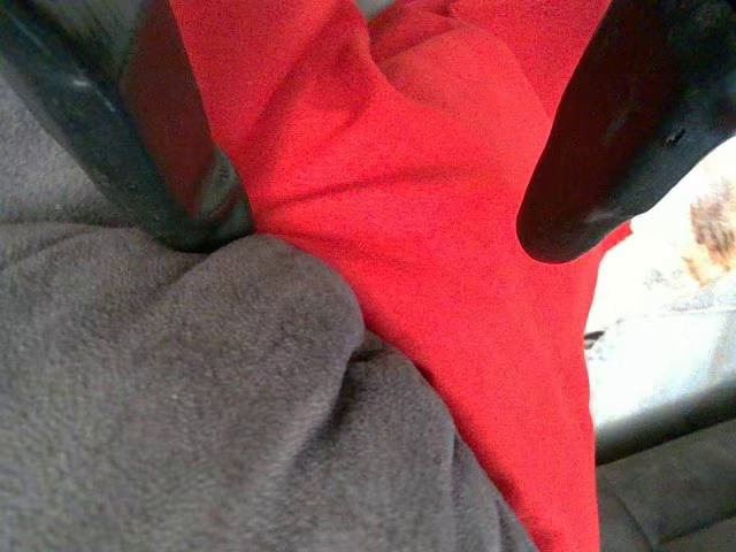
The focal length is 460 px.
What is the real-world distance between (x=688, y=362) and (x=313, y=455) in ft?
3.00

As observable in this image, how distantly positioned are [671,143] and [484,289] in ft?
0.22

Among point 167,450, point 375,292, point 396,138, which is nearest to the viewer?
point 167,450

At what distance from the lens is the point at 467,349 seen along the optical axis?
112 mm

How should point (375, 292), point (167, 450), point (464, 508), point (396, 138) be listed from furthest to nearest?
point (396, 138) > point (375, 292) > point (464, 508) > point (167, 450)

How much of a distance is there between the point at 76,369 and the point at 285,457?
32 mm

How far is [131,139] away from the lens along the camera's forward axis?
0.06 m

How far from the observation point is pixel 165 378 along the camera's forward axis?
0.210 feet

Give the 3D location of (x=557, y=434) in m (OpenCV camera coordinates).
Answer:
(0.056, 0.048, 0.138)

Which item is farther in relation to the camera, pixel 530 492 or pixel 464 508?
pixel 530 492

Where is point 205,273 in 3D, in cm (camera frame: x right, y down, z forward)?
(-2.9, 0.0, 7.8)

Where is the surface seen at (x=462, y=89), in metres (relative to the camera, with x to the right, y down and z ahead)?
(0.039, -0.080, 0.195)

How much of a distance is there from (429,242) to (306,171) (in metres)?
0.04

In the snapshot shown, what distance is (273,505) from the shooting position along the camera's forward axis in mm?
61

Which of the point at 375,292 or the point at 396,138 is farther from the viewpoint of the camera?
the point at 396,138

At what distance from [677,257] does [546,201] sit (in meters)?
0.71

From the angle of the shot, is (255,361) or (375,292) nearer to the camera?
(255,361)

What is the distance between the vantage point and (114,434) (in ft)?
0.20

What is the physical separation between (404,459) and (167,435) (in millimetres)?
35

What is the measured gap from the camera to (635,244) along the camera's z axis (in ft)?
2.11

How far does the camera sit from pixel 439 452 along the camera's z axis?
7.8 cm

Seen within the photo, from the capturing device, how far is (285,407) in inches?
2.60

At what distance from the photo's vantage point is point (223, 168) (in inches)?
3.18
